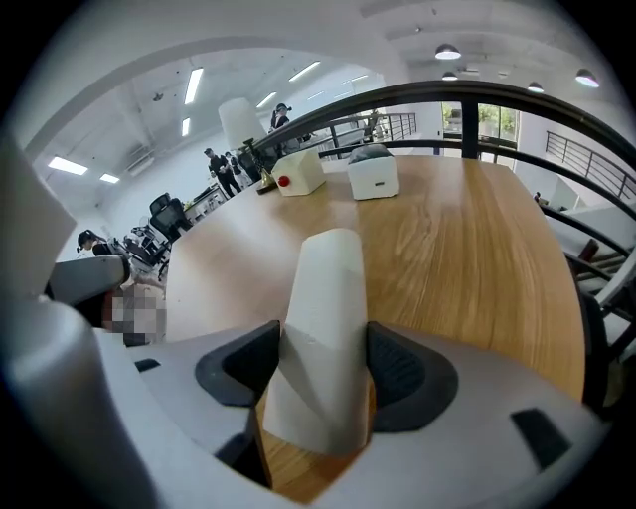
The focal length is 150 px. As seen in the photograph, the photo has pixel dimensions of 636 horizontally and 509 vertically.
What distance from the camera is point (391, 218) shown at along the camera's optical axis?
0.718 feet

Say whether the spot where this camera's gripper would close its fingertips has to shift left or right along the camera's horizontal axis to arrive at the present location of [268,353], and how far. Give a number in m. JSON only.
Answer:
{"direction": "left", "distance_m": 0.023}

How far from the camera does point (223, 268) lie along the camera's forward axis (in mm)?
262

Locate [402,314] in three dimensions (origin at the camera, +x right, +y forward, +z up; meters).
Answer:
(0.073, 0.118, -0.056)

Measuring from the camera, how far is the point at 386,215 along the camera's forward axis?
0.227 meters

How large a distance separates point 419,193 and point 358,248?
0.748 ft

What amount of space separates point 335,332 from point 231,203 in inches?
32.89

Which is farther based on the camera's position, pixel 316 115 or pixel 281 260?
pixel 316 115

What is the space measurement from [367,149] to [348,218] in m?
0.171

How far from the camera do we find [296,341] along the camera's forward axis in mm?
87

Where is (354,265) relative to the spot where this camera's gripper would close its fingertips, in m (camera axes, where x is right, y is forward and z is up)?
(0.032, 0.005, 0.042)

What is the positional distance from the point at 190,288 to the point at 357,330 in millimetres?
340

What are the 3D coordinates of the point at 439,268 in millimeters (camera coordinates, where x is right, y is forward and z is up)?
(126, 134, -19)

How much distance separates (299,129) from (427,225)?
2.990 feet

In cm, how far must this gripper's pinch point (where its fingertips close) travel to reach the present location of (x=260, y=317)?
8.6

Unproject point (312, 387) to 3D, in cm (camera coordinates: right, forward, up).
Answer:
(-0.5, 7.3, -8.3)

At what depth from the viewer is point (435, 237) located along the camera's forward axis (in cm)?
16.5

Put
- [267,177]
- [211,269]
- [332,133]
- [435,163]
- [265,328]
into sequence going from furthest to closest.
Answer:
[332,133] > [267,177] > [435,163] > [211,269] > [265,328]

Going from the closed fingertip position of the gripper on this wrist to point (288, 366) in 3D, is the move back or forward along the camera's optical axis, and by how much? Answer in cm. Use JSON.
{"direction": "back", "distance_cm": 2.4}

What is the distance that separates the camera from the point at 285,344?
88 mm

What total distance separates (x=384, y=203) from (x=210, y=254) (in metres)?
0.416

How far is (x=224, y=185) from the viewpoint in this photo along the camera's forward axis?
3.048m

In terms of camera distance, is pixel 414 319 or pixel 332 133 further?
pixel 332 133

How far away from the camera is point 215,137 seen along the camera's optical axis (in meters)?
3.333

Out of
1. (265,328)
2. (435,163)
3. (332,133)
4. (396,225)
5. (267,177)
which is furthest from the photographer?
(332,133)

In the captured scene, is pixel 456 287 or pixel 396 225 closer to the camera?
pixel 456 287

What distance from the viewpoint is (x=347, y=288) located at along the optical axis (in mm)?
100
